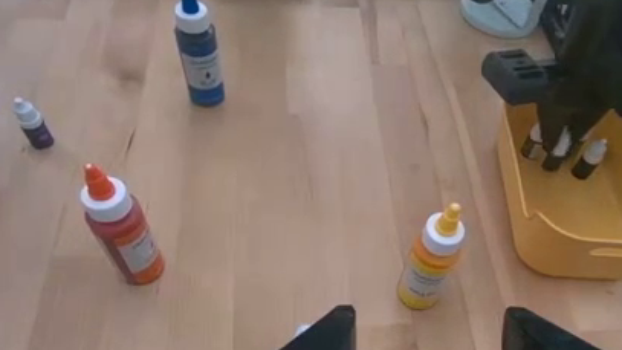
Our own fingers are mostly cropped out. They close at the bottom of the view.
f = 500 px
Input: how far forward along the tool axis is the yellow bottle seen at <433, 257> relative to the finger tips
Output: 22.4 centimeters.
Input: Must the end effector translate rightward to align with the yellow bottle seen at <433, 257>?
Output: Yes.
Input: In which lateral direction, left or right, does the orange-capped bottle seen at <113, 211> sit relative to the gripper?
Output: Left.
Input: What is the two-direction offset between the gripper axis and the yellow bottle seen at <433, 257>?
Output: 2.4 centimeters right / 6.9 centimeters down.
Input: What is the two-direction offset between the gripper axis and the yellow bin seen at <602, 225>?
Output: 20.1 centimeters right / 8.9 centimeters down.
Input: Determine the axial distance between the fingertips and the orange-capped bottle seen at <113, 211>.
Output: 20.7 centimeters.
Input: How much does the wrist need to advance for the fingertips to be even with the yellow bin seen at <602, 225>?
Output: 36.1 centimeters.
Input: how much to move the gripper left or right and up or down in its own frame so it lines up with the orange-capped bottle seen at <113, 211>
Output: 18.2 centimeters left / 3.1 centimeters down.
